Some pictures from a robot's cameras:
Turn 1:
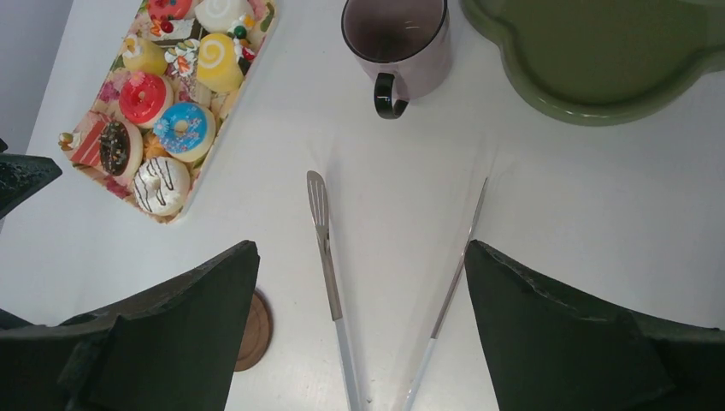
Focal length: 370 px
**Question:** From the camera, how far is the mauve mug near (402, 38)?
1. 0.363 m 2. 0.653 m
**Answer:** 1. 0.363 m

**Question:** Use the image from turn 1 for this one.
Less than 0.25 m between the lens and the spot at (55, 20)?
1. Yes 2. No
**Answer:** 2. No

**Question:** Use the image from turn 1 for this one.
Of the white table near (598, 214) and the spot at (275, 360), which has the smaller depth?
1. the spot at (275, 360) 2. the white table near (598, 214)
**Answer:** 2. the white table near (598, 214)

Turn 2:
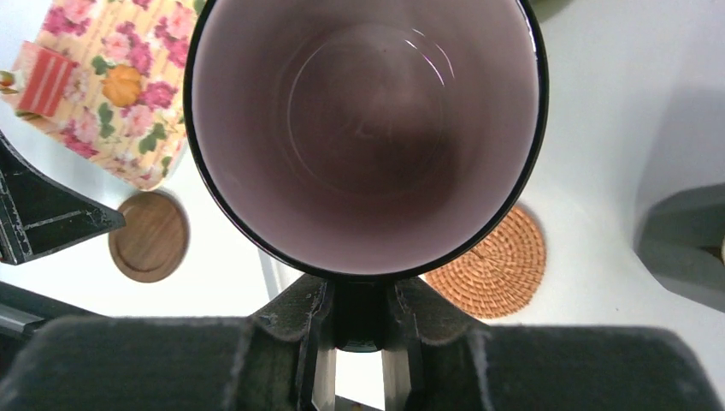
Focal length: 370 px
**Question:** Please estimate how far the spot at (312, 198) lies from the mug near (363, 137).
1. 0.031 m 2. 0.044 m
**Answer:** 1. 0.031 m

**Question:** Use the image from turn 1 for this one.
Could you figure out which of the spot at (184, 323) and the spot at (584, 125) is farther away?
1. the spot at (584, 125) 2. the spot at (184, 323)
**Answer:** 1. the spot at (584, 125)

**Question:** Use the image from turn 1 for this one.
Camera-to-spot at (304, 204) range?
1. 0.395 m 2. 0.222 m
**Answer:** 1. 0.395 m

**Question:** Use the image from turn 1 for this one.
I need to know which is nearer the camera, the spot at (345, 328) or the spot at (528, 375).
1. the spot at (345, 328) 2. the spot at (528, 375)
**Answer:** 2. the spot at (528, 375)

